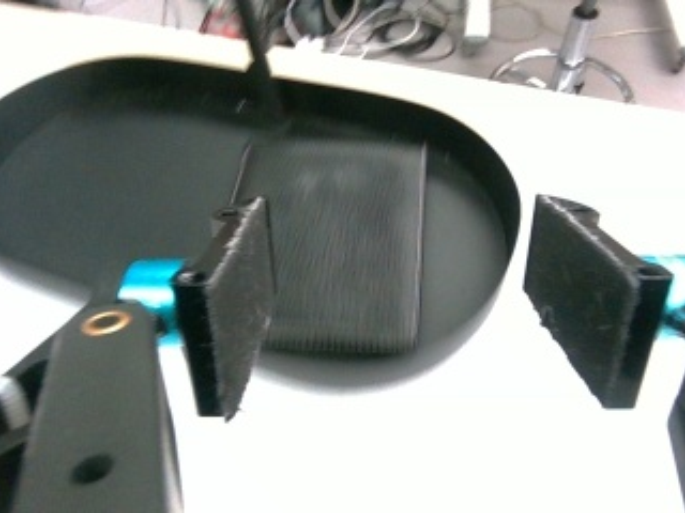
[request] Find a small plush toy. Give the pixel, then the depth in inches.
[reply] I can't answer that: there isn't a small plush toy in the photo.
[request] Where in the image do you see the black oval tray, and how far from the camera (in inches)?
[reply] column 48, row 193, 10 in
